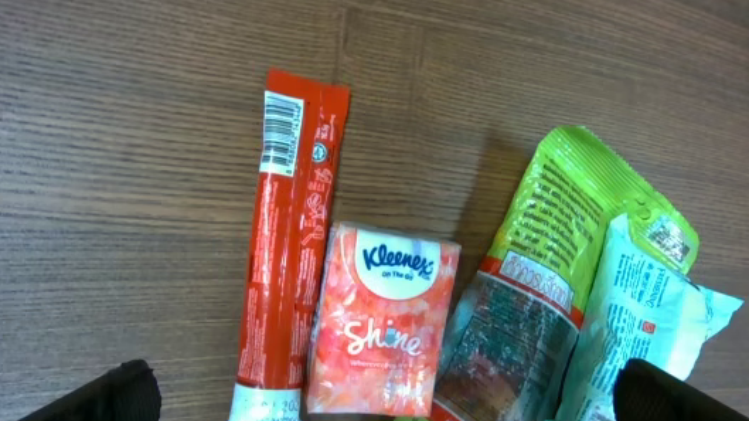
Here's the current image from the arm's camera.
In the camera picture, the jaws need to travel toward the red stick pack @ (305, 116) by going up.
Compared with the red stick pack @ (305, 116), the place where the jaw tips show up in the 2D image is lower.
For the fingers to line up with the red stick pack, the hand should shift 34 mm left.
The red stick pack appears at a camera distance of 187 mm.
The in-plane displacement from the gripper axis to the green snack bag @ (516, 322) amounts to 58 mm right and 59 mm down.
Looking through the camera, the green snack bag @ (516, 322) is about 207 mm away.
